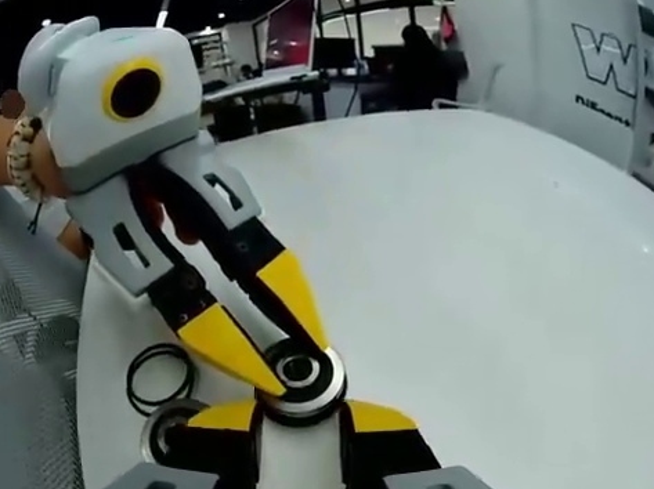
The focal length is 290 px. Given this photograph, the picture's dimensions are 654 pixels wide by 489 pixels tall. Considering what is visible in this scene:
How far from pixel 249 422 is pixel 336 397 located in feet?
0.15

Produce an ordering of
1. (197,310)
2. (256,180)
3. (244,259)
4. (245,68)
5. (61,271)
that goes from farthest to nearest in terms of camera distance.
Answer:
(245,68)
(256,180)
(61,271)
(244,259)
(197,310)

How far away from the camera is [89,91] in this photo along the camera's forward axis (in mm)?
67

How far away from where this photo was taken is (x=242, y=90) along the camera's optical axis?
0.53 metres

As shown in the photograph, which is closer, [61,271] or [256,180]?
[61,271]

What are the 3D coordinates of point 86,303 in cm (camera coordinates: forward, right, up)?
(17.9, -19.9, -4.8)

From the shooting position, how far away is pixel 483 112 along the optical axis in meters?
0.88

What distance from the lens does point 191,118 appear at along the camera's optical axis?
118mm

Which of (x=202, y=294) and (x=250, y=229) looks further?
(x=250, y=229)

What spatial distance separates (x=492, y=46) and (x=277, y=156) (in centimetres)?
205.6

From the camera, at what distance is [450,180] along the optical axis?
0.34 metres

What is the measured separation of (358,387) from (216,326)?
7.7 cm

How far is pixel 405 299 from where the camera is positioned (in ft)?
0.60

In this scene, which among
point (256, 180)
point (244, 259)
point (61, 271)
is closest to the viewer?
point (244, 259)

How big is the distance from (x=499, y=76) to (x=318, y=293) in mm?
2153

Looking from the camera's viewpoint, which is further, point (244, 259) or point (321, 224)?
point (321, 224)

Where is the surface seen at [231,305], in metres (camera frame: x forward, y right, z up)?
(0.181, -0.062, -0.040)

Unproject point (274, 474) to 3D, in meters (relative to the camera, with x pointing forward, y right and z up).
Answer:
(0.096, -0.020, -0.099)

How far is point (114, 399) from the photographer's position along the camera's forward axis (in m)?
0.12

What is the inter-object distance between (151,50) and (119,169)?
0.06 metres

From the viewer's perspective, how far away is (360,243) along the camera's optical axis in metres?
0.23

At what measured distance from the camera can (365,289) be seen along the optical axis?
0.19 meters

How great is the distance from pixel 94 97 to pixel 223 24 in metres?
5.25
